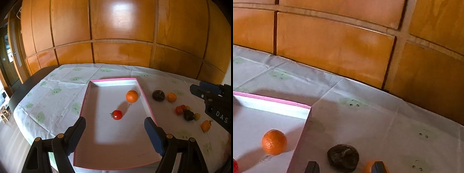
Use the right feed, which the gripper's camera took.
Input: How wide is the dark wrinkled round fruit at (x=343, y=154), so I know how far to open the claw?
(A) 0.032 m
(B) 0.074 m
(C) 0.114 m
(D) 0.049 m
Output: D
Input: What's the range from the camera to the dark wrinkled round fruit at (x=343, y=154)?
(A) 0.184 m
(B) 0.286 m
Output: B
